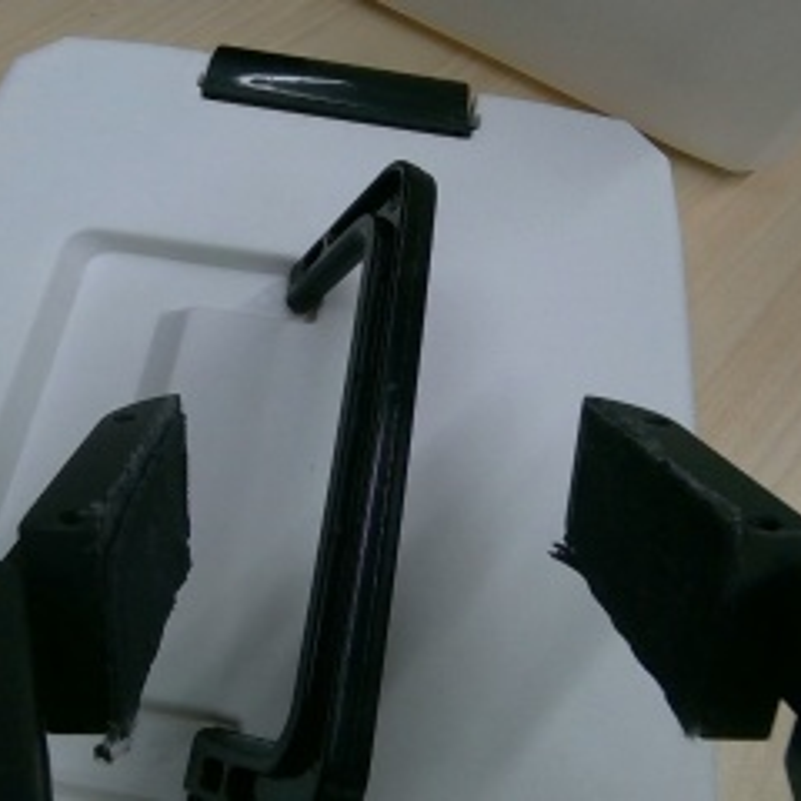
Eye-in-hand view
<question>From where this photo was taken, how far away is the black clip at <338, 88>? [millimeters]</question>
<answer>About 182 mm</answer>
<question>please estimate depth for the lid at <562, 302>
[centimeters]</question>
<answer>About 16.6 cm</answer>
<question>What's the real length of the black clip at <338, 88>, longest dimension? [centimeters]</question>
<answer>About 6.9 cm</answer>
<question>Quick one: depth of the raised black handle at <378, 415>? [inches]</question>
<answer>About 4.0 in</answer>
